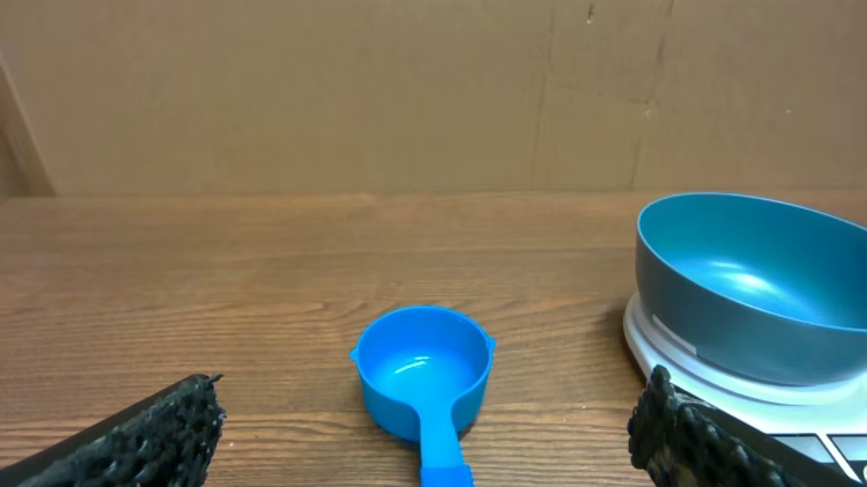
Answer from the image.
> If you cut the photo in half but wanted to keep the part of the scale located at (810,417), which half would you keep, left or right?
right
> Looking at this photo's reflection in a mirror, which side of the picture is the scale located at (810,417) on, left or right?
left
